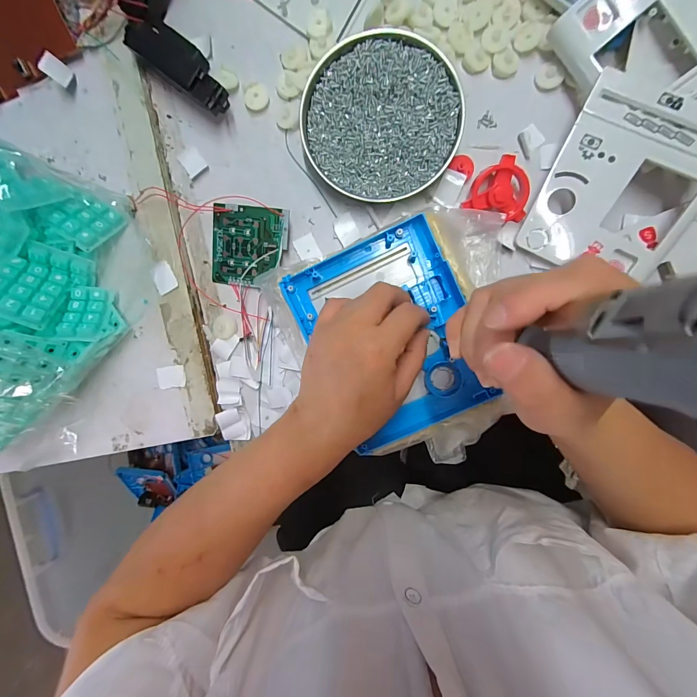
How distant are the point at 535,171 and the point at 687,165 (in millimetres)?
105

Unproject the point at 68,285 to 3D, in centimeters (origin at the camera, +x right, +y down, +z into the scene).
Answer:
(-25.0, -5.6, 30.6)

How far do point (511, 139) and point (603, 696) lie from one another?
1.268ft

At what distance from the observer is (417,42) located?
287 mm

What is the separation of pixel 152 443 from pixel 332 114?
356mm

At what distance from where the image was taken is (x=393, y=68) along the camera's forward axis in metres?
0.293

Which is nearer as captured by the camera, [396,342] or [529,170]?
[396,342]

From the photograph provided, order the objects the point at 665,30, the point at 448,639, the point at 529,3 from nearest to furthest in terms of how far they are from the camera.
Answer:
the point at 448,639 → the point at 665,30 → the point at 529,3

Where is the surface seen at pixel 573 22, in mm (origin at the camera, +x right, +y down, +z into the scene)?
(178, -258, 271)

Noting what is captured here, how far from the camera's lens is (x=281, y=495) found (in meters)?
0.254

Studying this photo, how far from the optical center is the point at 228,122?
324mm

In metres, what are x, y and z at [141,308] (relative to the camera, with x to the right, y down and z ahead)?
(-0.200, -0.039, 0.332)

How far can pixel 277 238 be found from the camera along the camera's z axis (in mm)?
315

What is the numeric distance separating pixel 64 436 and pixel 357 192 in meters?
0.365

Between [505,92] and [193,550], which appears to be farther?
[505,92]

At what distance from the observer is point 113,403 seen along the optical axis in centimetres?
33.8

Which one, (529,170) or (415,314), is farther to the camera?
(529,170)

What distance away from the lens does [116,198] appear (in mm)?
312

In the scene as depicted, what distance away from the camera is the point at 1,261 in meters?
0.287

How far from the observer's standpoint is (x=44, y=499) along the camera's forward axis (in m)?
0.753

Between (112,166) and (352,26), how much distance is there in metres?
0.255

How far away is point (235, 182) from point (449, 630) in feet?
1.284

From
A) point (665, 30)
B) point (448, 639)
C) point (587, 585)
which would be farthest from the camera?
point (665, 30)
